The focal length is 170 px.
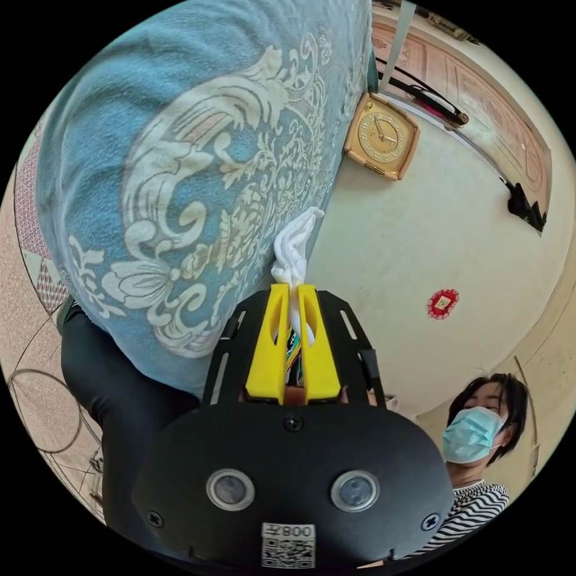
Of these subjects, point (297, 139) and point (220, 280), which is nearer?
point (220, 280)

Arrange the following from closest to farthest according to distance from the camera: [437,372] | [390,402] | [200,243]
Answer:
[200,243] → [437,372] → [390,402]

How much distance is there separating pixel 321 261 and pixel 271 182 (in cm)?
133.2

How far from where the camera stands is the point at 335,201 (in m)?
1.184

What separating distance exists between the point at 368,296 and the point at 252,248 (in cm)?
153.7

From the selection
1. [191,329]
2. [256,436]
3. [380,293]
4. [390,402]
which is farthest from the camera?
[390,402]

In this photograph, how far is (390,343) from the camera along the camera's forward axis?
1757mm

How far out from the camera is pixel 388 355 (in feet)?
6.139

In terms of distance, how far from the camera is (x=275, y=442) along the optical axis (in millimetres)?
41

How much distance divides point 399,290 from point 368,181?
97.7 cm

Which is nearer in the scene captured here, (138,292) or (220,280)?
(138,292)

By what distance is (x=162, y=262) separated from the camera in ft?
0.295

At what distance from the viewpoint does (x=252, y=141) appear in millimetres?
118

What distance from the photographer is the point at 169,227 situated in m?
0.083

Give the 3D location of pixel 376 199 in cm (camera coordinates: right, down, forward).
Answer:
(64.6, -65.1, 108.5)

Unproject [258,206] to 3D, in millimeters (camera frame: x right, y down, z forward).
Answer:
(-36, -98, 193)

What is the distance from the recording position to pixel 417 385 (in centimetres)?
207.0

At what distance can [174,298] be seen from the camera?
11.0cm

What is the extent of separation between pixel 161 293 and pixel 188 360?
0.307 feet

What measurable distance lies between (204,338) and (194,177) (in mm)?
149

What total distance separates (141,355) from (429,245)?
167.1 cm

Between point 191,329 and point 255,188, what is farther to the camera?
point 255,188

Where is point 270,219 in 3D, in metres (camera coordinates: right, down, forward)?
(-0.028, -0.109, 0.263)
